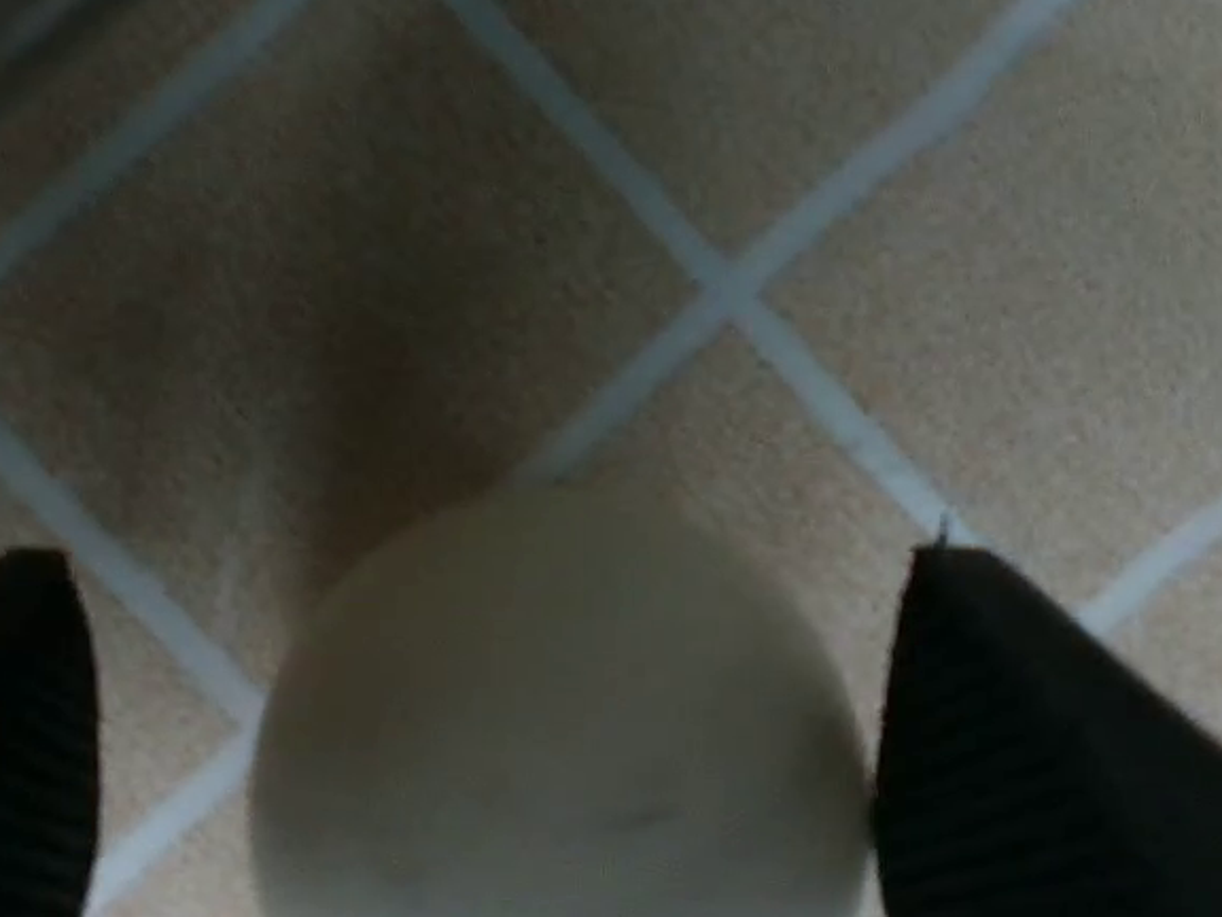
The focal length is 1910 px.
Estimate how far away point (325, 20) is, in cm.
13.9
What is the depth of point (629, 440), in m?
0.14
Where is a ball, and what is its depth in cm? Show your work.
Position in the image: (556, 775)
Opposite edges: (262, 724), (858, 724)
Span in pixels = 858 - 262 = 596 px
Actual span ≈ 3.8 cm
Distance from the camera = focal length · actual span / span in pixels = 1910 · 3.8 / 596 = 12.2 cm
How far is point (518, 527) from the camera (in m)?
0.12
